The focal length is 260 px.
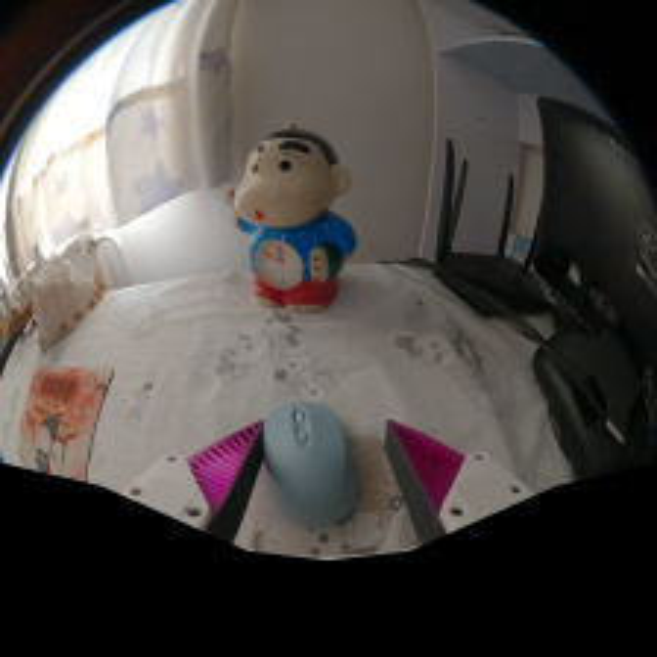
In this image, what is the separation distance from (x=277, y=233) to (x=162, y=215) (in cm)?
49.1

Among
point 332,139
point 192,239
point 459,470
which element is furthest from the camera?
point 192,239

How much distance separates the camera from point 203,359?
0.25m

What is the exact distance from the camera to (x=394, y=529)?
0.13 meters

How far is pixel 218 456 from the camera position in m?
0.10

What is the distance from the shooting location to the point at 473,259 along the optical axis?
0.38 meters

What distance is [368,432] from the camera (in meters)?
0.20

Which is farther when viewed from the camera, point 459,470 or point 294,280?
point 294,280

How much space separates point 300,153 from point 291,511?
0.956 feet

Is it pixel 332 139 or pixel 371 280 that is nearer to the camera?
pixel 371 280

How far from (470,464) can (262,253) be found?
0.28 metres

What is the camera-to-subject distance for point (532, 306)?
0.32m

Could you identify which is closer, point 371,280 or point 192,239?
point 371,280

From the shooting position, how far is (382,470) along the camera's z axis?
6.72 inches

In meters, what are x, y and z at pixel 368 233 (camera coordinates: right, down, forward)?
(0.096, -0.230, 0.594)

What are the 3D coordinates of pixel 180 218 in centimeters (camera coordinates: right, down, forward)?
(-37.7, -27.7, 52.8)

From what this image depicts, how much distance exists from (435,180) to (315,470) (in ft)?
1.93

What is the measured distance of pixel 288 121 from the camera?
0.41m

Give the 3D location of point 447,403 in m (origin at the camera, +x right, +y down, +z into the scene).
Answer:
(0.111, 0.071, 0.215)

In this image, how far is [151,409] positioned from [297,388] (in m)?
0.15

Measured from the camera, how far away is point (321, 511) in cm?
13.0

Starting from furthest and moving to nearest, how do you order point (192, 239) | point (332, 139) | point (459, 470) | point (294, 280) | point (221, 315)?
1. point (192, 239)
2. point (332, 139)
3. point (221, 315)
4. point (294, 280)
5. point (459, 470)

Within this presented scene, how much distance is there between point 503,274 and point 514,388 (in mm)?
217
